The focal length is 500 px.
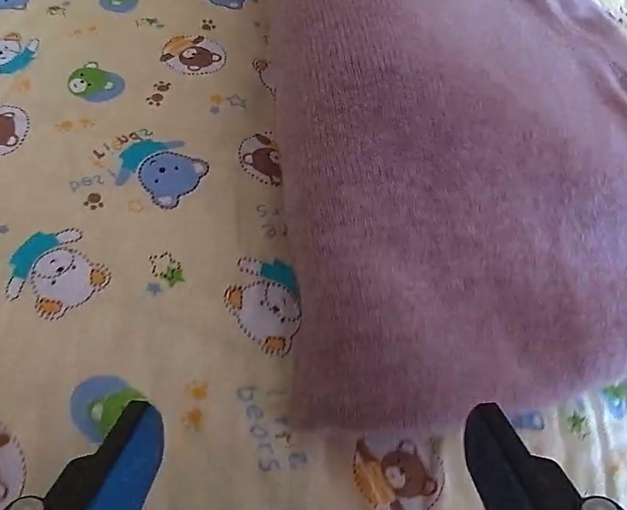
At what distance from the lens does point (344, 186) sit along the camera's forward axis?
171mm

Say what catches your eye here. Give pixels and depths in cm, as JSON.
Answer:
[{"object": "bed", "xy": [0, 300], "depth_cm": 16.0}, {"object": "folded purple garment", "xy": [454, 186], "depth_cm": 17.6}]

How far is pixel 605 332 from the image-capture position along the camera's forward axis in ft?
0.600

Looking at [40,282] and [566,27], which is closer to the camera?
[40,282]

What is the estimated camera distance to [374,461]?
16.8 cm

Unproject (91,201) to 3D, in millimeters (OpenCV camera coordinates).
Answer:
(-92, -23, 193)

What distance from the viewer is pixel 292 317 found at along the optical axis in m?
0.193

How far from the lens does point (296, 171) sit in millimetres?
182

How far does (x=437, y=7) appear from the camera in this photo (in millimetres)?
207

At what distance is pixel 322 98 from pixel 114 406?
13.3 cm

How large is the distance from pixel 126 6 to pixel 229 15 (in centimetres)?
6.3

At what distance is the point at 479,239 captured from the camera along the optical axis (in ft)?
0.578

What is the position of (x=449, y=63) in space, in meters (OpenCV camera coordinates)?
(0.056, -0.079, 0.191)

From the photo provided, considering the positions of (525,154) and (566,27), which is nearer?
(525,154)

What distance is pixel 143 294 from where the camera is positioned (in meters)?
0.180

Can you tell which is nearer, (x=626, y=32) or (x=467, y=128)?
(x=467, y=128)

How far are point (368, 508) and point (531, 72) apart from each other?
0.659ft

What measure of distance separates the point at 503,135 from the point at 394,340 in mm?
95
